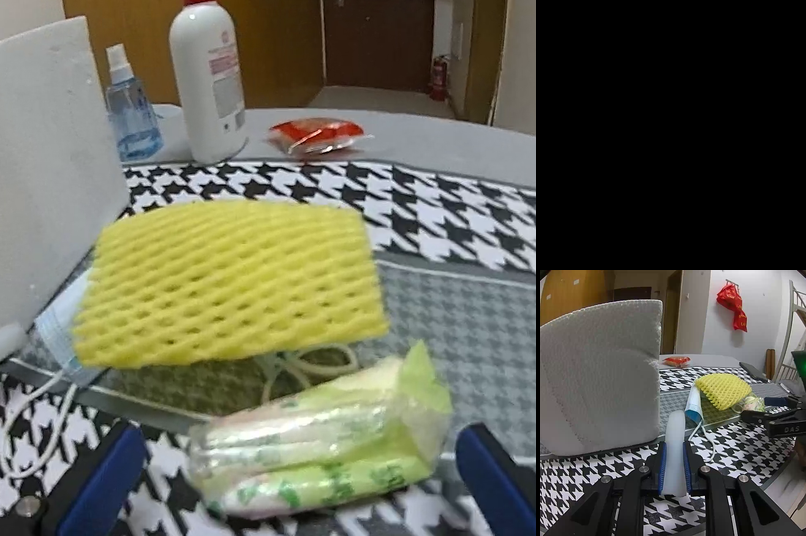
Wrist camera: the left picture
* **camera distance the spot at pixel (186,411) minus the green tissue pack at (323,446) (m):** 0.049
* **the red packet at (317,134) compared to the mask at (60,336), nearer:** mask
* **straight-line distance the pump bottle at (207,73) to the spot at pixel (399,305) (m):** 0.233
